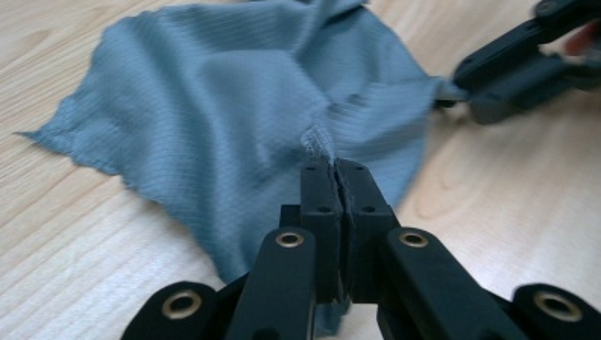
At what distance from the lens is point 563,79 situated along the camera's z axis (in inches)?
5.48

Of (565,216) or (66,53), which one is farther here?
(66,53)

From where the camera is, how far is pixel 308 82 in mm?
147

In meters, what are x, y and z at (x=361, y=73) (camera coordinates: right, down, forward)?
(0.035, -0.055, 0.189)

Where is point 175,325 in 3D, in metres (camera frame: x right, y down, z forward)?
(-0.021, 0.026, 0.054)

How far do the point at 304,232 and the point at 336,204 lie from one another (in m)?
0.015

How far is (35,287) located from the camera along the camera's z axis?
0.121 metres

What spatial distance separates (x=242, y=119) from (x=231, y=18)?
6.5cm

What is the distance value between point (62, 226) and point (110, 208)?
0.018 metres

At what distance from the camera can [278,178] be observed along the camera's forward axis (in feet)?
0.429

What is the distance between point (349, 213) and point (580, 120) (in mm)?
190

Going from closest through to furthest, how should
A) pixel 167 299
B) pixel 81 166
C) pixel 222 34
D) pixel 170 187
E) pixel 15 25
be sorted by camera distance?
1. pixel 167 299
2. pixel 170 187
3. pixel 81 166
4. pixel 222 34
5. pixel 15 25

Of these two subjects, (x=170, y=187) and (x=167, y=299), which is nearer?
(x=167, y=299)

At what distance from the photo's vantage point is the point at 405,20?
22.6 cm

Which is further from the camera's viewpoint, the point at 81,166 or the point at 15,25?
the point at 15,25

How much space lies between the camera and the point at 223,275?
0.110 metres

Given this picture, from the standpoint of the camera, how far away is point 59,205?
13.8 centimetres

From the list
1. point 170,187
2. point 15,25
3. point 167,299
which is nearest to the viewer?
point 167,299

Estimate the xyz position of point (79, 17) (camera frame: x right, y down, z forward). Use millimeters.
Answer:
(-136, -94, 200)

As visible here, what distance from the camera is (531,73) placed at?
0.143 meters

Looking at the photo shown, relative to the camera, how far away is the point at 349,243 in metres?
0.079

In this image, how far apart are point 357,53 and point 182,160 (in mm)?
122

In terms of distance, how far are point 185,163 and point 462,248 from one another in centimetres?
12.2
